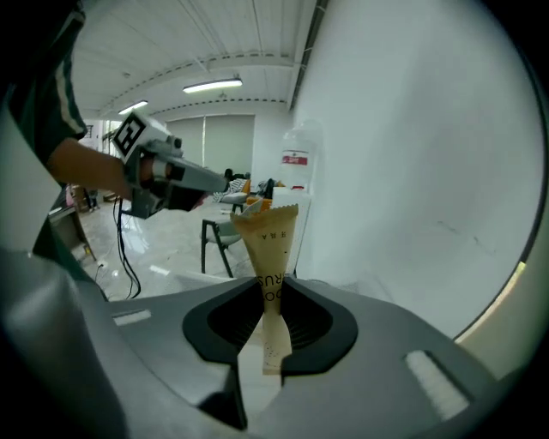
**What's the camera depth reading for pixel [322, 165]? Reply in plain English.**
In this image, the depth of pixel [322, 165] is roughly 2.6 ft.

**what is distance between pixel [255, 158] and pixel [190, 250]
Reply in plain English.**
A string stretched from pixel [255, 158] to pixel [190, 250] would measure 10.0 ft.

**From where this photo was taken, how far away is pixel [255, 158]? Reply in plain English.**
Pixel [255, 158] is at a depth of 11.7 ft.

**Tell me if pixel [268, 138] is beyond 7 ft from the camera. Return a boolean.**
True

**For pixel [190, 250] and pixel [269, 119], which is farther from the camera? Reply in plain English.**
From the camera's viewpoint, the farther of pixel [190, 250] and pixel [269, 119] is pixel [269, 119].

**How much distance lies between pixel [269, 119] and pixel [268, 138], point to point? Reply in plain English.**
Taking depth into account, pixel [269, 119] and pixel [268, 138] are 1.9 ft apart.

